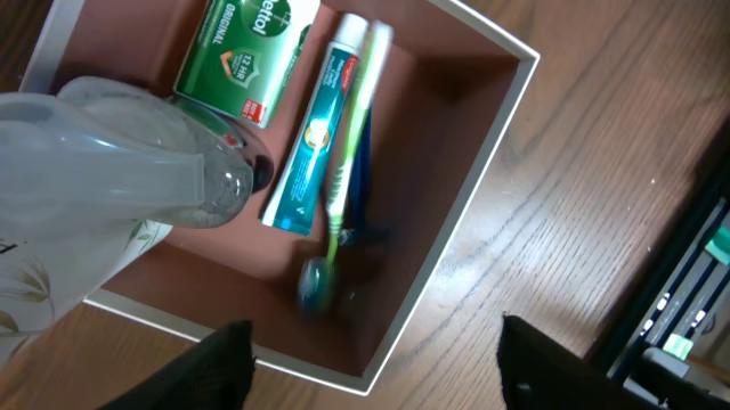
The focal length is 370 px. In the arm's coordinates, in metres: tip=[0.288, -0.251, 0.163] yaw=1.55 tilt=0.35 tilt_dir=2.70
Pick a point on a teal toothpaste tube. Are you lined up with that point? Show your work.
Teal toothpaste tube: pixel (292, 203)
Going straight down, the gripper lands at: (331, 222)
Offset right in the picture ≈ -0.025 m
Offset up in the picture ≈ 0.014 m
Picture right, in the arm's axes = (cos(yaw), sin(yaw)) = (cos(1.55), sin(1.55)) = (0.021, 1.000)
Picture up, in the arm's axes = (-sin(yaw), cos(yaw)) = (-1.000, 0.021)
Move = offset right * picture right + offset up * picture up = -0.025 * (0.021, 1.000) + 0.014 * (-1.000, 0.021) = (-0.015, -0.025) m
Target = tip + move = (0.288, -0.251) + (-0.015, -0.025) = (0.273, -0.276) m
Length of the move = sqrt((-0.015)^2 + (-0.025)^2) = 0.029 m
Lined up (within 0.02 m)? 0.029 >= 0.02, so no
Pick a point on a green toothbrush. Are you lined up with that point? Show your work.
Green toothbrush: pixel (317, 272)
Going straight down, the gripper lands at: (331, 222)
Offset right in the picture ≈ -0.009 m
Offset up in the picture ≈ -0.036 m
Picture right, in the arm's axes = (cos(yaw), sin(yaw)) = (cos(1.55), sin(1.55)) = (0.021, 1.000)
Picture up, in the arm's axes = (-sin(yaw), cos(yaw)) = (-1.000, 0.021)
Move = offset right * picture right + offset up * picture up = -0.009 * (0.021, 1.000) + (-0.036) * (-1.000, 0.021) = (0.036, -0.010) m
Target = tip + move = (0.288, -0.251) + (0.036, -0.010) = (0.324, -0.261) m
Length of the move = sqrt(0.036^2 + (-0.010)^2) = 0.037 m
Lined up (within 0.02 m)? 0.037 >= 0.02, so no
